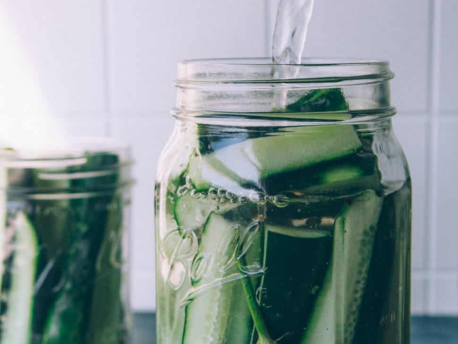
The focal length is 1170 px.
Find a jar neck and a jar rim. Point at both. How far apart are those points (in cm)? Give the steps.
Jar neck: at (283, 92), depth ≈ 44.7 cm
Jar rim: at (281, 72), depth ≈ 46.9 cm
Offset in the image plane ≈ 1.0 cm
Depth offset = 46.9 - 44.7 = 2.2 cm
Distance = √(offset in the image plane² + depth offset²) = √(1.0² + 2.2²) = 2.4 cm
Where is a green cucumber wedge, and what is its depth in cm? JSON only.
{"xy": [335, 304], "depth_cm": 44.8}
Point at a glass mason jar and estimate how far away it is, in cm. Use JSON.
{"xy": [283, 283], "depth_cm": 44.4}
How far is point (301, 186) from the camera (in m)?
0.442
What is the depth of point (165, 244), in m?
0.476
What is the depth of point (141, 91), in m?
0.681
